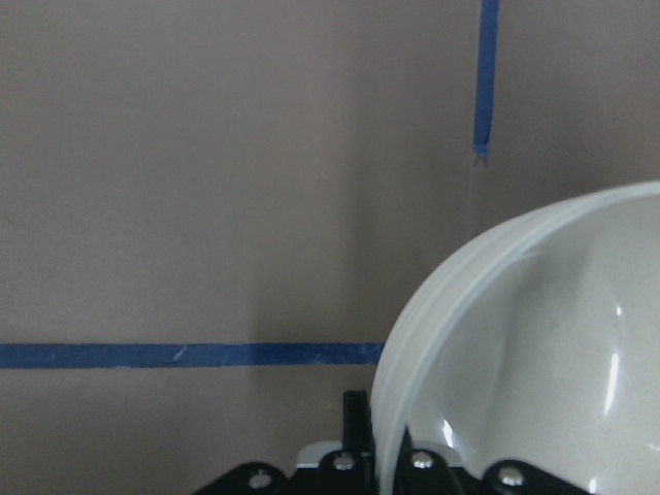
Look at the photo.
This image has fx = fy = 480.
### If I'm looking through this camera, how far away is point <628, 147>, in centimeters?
~26.0 cm

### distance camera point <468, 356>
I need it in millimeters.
~187 mm

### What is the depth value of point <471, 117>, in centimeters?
~23.7 cm

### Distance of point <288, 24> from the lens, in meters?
~0.216 m

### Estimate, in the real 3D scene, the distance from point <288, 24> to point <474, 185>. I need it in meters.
~0.117 m

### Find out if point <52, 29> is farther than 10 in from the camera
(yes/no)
No

